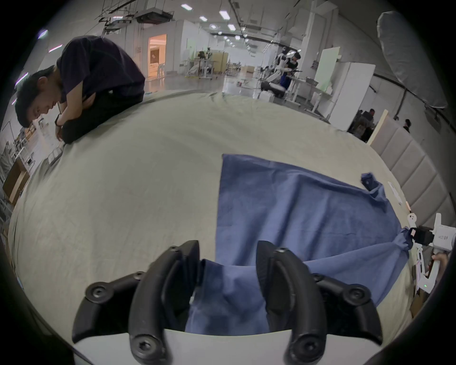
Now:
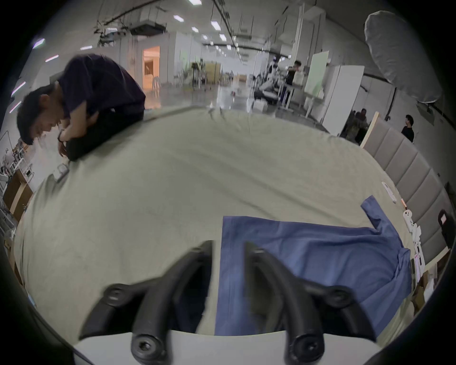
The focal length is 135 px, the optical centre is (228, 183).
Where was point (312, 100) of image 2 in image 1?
[320, 95]
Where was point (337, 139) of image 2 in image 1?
[344, 133]
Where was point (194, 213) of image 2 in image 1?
[178, 193]
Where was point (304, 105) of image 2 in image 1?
[311, 100]
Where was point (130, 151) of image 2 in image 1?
[124, 131]
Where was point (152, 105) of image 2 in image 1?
[156, 92]
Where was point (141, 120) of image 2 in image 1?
[140, 102]
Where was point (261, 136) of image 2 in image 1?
[264, 121]
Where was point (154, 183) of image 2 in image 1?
[141, 161]
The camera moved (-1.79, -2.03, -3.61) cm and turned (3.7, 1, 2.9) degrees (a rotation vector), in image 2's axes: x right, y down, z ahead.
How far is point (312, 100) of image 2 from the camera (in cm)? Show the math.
In image 1: (320, 95)
Lens distortion: too large to triangulate
Depth ≈ 291.1 cm
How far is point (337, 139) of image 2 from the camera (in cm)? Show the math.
In image 1: (344, 133)
Lens distortion: too large to triangulate
Depth ≈ 71.8 cm
